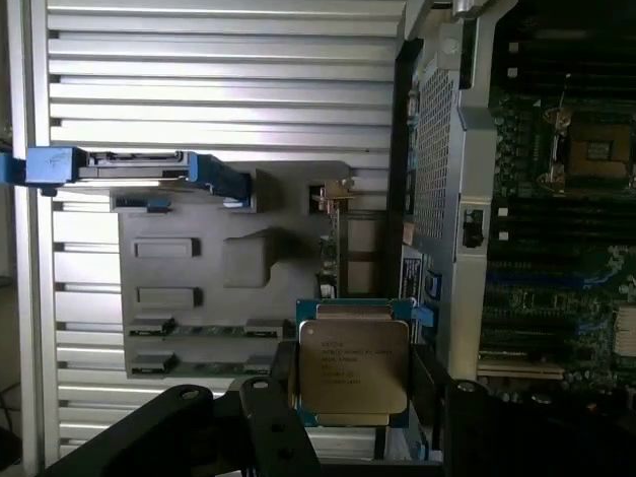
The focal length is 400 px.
From the cpu at <353, 361> to the spot at pixel <548, 322> it is 29.6 cm.
The camera sees the cpu at <353, 361> at a depth of 13.8 cm.
Between the spot at pixel <505, 153> and the spot at pixel <423, 247>, the nearer to the camera turns out to be the spot at pixel <423, 247>.
The scene depth at the spot at pixel <343, 80> is 36.7 cm.
From the camera's viewpoint, the closer of the spot at pixel <61, 420> and the spot at pixel <517, 150> is the spot at pixel <517, 150>.
